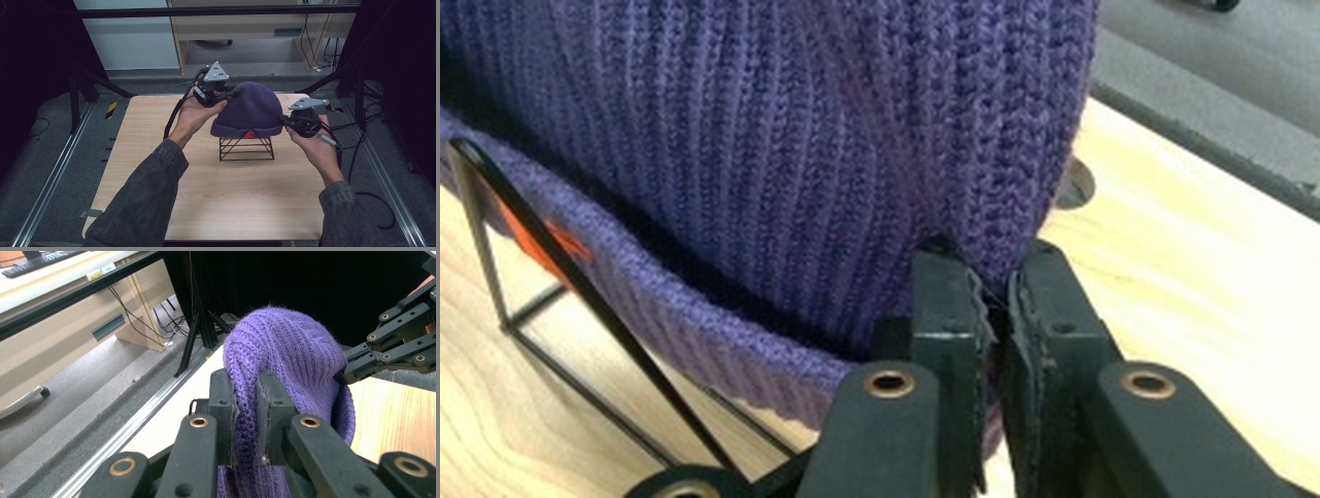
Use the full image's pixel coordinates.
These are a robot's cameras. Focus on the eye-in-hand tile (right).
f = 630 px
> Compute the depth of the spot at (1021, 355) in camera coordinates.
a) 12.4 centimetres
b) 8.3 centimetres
b
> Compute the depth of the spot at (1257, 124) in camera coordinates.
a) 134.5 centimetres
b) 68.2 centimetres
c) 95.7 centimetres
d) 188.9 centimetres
a
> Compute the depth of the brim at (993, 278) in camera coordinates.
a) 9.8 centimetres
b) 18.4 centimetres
a
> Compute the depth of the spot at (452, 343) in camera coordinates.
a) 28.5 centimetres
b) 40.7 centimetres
a
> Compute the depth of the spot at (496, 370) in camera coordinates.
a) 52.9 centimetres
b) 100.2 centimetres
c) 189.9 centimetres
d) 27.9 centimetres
d
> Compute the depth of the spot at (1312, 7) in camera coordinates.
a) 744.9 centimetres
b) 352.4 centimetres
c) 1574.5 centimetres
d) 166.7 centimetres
d
